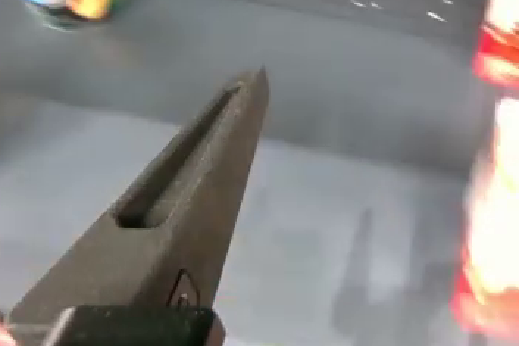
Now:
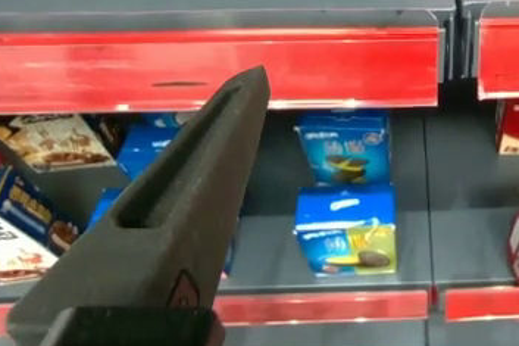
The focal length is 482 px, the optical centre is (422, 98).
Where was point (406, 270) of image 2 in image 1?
out of view
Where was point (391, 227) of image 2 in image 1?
out of view
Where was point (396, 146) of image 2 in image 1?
hidden
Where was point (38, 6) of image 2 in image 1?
hidden
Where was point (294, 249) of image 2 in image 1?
out of view
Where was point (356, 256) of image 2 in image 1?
out of view
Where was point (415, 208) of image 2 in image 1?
out of view
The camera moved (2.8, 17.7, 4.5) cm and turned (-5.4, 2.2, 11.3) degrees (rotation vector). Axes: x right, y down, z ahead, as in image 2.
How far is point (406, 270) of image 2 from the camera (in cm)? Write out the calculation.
Same point in image 1: out of view, so can't triangulate
Depth by eye ≈ 58.5 cm
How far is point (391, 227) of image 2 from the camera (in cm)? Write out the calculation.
Same point in image 1: out of view, so can't triangulate
Depth by eye ≈ 48.9 cm
